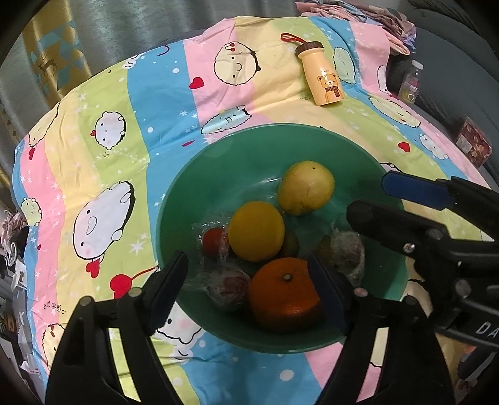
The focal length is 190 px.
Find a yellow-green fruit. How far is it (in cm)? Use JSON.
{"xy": [307, 188], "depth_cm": 18.1}
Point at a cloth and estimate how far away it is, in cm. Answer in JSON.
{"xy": [93, 140], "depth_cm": 27.2}
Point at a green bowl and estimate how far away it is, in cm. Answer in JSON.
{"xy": [218, 162], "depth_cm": 20.0}
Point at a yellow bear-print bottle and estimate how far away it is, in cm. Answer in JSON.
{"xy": [324, 74], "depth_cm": 29.3}
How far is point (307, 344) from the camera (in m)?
0.084
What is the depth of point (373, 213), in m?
0.078
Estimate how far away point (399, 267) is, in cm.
9.6
